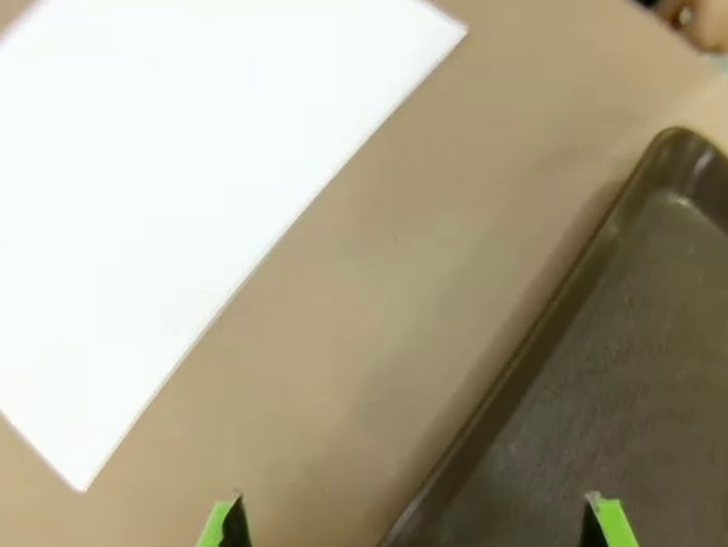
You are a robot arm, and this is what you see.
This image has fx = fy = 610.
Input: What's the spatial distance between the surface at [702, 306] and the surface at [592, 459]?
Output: About 8.8 cm, straight-line.
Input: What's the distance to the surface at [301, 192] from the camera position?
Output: Maybe 27.6 cm.
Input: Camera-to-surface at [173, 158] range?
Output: Approximately 28.8 cm.
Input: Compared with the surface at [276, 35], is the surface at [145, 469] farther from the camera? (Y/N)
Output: N
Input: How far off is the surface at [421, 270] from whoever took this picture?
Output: That's 26.1 cm.
